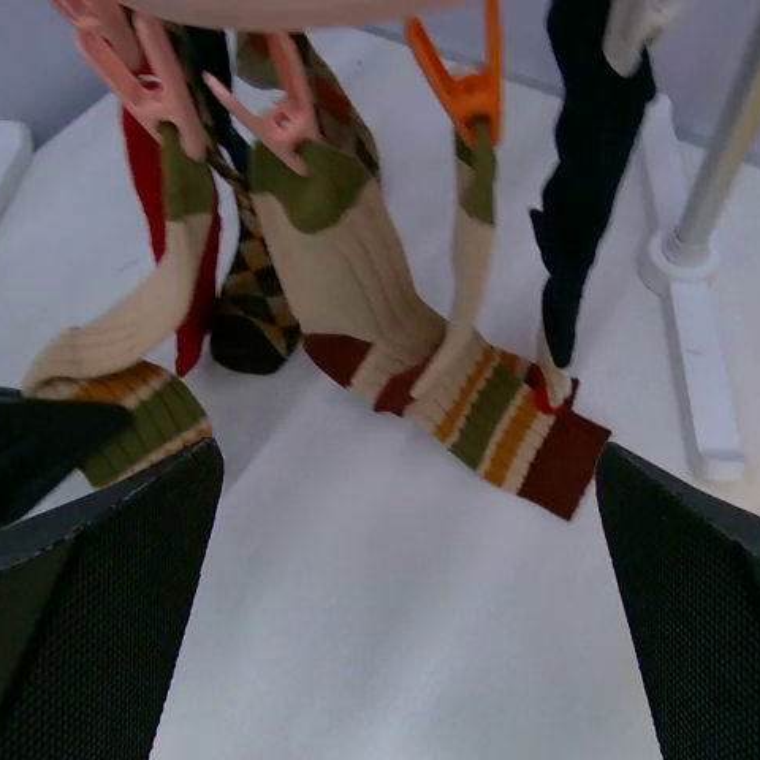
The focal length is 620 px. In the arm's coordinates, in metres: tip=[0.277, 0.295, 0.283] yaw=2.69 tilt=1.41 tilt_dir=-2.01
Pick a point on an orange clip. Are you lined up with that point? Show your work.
Orange clip: at (472, 95)
Where the gripper would land if lowered straight down: (451, 630)
Gap right in the picture: about 0.022 m
Gap up in the picture: about 0.125 m
Picture right, in the arm's axes = (cos(yaw), sin(yaw)) = (cos(2.69), sin(2.69)) = (-0.900, 0.436)
Picture up, in the arm's axes = (-sin(yaw), cos(yaw)) = (-0.436, -0.900)
Move = gap right * picture right + gap up * picture up = 0.022 * (-0.900, 0.436) + 0.125 * (-0.436, -0.900) = (-0.074, -0.103) m
Target = tip + move = (0.277, 0.295) + (-0.074, -0.103) = (0.203, 0.192) m
Distance to move = sqrt((-0.074)^2 + (-0.103)^2) = 0.127 m
Lined up (within 0.02 m)? 0.127 >= 0.02, so no
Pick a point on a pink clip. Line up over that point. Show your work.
Pink clip: at (285, 125)
Where the gripper would land if lowered straight down: (451, 630)
Gap right in the picture: about -0.047 m
Gap up in the picture: about 0.134 m
Picture right, in the arm's axes = (cos(yaw), sin(yaw)) = (cos(2.69), sin(2.69)) = (-0.900, 0.436)
Picture up, in the arm's axes = (-sin(yaw), cos(yaw)) = (-0.436, -0.900)
Move = gap right * picture right + gap up * picture up = -0.047 * (-0.900, 0.436) + 0.134 * (-0.436, -0.900) = (-0.016, -0.141) m
Target = tip + move = (0.277, 0.295) + (-0.016, -0.141) = (0.261, 0.154) m
Distance to move = sqrt((-0.016)^2 + (-0.141)^2) = 0.142 m
Lined up already (within 0.02 m)? 0.142 >= 0.02, so no
